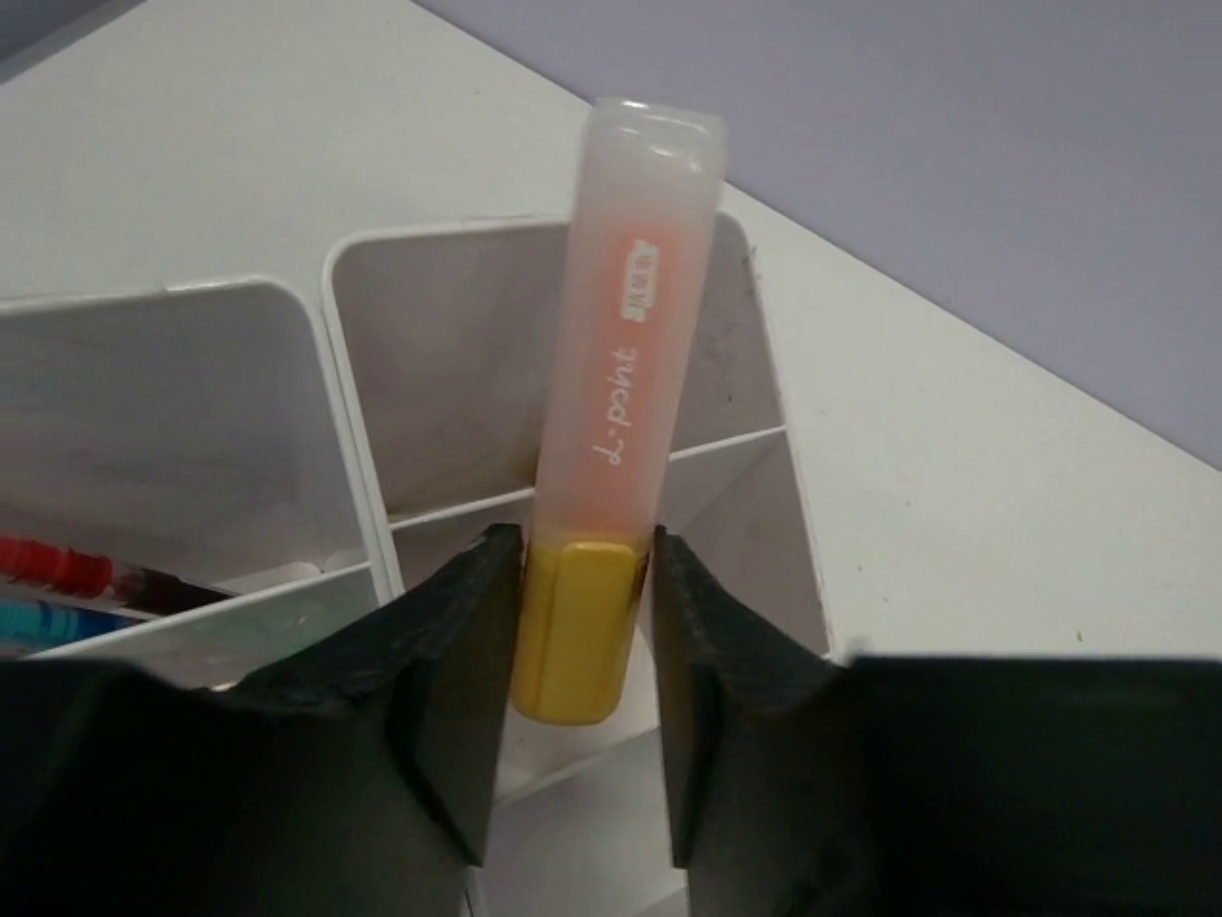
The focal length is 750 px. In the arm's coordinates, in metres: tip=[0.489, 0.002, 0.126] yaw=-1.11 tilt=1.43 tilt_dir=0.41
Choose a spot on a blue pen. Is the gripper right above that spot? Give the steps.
Blue pen: pixel (39, 619)
Spot straight below the gripper: (580, 549)
Offset right in the image ≈ -0.097 m
Offset up in the image ≈ -0.017 m
Image right, in the arm's axes = (cos(yaw), sin(yaw)) = (cos(-1.11), sin(-1.11)) = (0.445, -0.896)
Image up, in the arm's axes = (-sin(yaw), cos(yaw)) = (0.896, 0.445)
Move = offset right × image right + offset up × image up = -0.097 × (0.445, -0.896) + (-0.017) × (0.896, 0.445) = (-0.058, 0.079) m
Target = tip + move = (0.489, 0.002) + (-0.058, 0.079) = (0.431, 0.081) m
Distance to move = √((-0.058)² + 0.079²) = 0.098 m
Lined up (within 0.02 m)? 0.098 ≥ 0.02, so no
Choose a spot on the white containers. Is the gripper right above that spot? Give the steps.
White containers: pixel (363, 325)
Spot straight below the gripper: (580, 549)
Offset right in the image ≈ -0.049 m
Offset up in the image ≈ 0.037 m
Image right, in the arm's axes = (cos(yaw), sin(yaw)) = (cos(-1.11), sin(-1.11)) = (0.445, -0.896)
Image up, in the arm's axes = (-sin(yaw), cos(yaw)) = (0.896, 0.445)
Move = offset right × image right + offset up × image up = -0.049 × (0.445, -0.896) + 0.037 × (0.896, 0.445) = (0.011, 0.060) m
Target = tip + move = (0.489, 0.002) + (0.011, 0.060) = (0.500, 0.062) m
Distance to move = √(0.011² + 0.060²) = 0.061 m
Lined up (within 0.02 m)? 0.061 ≥ 0.02, so no
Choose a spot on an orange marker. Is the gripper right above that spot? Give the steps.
Orange marker: pixel (621, 306)
Spot straight below the gripper: (580, 549)
Offset right in the image ≈ -0.008 m (measured parallel to the ground, though from here the point appears right of the landing spot)
Offset up in the image ≈ 0.022 m
Image right, in the arm's axes = (cos(yaw), sin(yaw)) = (cos(-1.11), sin(-1.11)) = (0.445, -0.896)
Image up, in the arm's axes = (-sin(yaw), cos(yaw)) = (0.896, 0.445)
Move = offset right × image right + offset up × image up = -0.008 × (0.445, -0.896) + 0.022 × (0.896, 0.445) = (0.016, 0.017) m
Target = tip + move = (0.489, 0.002) + (0.016, 0.017) = (0.505, 0.019) m
Distance to move = √(0.016² + 0.017²) = 0.023 m
Lined up (within 0.02 m)? 0.023 ≥ 0.02, so no
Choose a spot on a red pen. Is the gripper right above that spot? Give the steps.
Red pen: pixel (58, 568)
Spot straight below the gripper: (580, 549)
Offset right in the image ≈ -0.097 m
Offset up in the image ≈ -0.005 m
Image right, in the arm's axes = (cos(yaw), sin(yaw)) = (cos(-1.11), sin(-1.11)) = (0.445, -0.896)
Image up, in the arm's axes = (-sin(yaw), cos(yaw)) = (0.896, 0.445)
Move = offset right × image right + offset up × image up = -0.097 × (0.445, -0.896) + (-0.005) × (0.896, 0.445) = (-0.048, 0.085) m
Target = tip + move = (0.489, 0.002) + (-0.048, 0.085) = (0.441, 0.087) m
Distance to move = √((-0.048)² + 0.085²) = 0.098 m
Lined up (within 0.02 m)? 0.098 ≥ 0.02, so no
